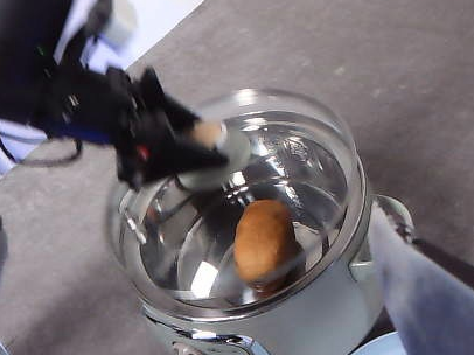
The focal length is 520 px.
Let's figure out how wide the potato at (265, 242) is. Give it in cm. 6.2 cm
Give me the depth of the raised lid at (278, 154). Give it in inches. 21.8 in
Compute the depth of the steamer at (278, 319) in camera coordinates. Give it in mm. 403 mm
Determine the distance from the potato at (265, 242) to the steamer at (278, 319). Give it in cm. 8.2 cm
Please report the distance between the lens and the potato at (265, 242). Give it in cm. 47.2 cm
